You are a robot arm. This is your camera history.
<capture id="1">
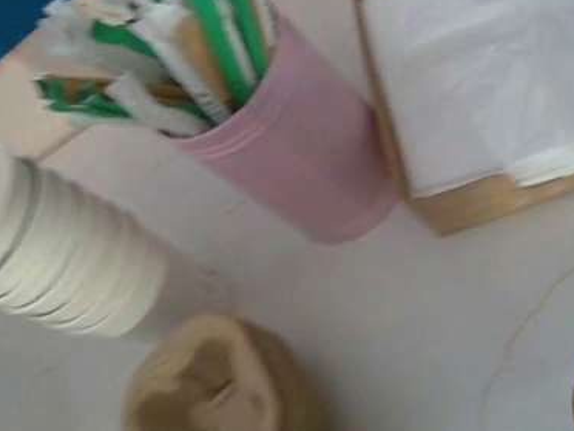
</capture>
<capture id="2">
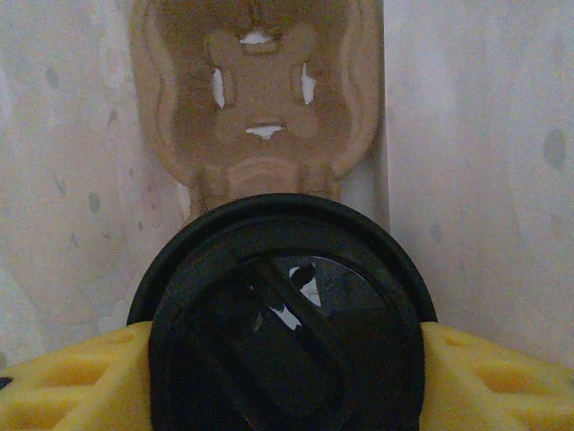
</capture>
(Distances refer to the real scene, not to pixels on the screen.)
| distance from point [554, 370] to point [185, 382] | 76 millimeters |
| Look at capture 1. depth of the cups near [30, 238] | 326 millimeters |
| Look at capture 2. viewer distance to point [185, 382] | 79 millimeters |
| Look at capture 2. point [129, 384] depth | 73 millimeters |
